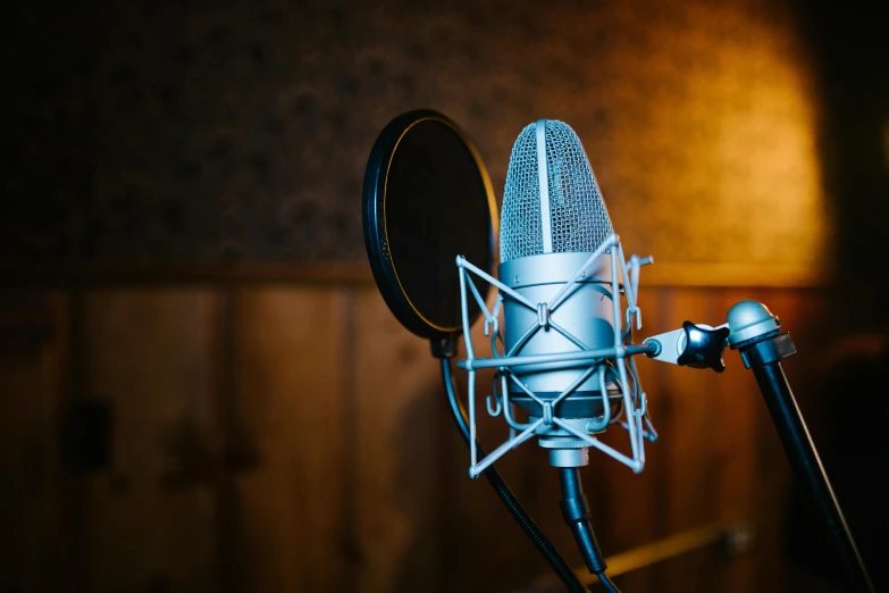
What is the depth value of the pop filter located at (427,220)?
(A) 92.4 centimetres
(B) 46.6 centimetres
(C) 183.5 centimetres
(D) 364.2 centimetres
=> B
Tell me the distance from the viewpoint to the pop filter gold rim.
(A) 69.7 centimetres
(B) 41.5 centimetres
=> B
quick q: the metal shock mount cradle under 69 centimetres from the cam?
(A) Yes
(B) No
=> A
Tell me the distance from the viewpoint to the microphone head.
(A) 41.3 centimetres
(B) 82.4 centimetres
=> A
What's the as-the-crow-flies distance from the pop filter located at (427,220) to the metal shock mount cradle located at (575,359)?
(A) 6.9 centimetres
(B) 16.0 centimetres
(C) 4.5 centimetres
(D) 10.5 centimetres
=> B
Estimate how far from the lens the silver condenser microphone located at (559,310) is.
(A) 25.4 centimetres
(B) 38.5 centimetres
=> B
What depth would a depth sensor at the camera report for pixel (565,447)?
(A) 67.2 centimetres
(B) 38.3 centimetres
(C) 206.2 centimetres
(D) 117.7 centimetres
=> B
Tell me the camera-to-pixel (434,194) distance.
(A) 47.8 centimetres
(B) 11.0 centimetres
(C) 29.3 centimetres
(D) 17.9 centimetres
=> A
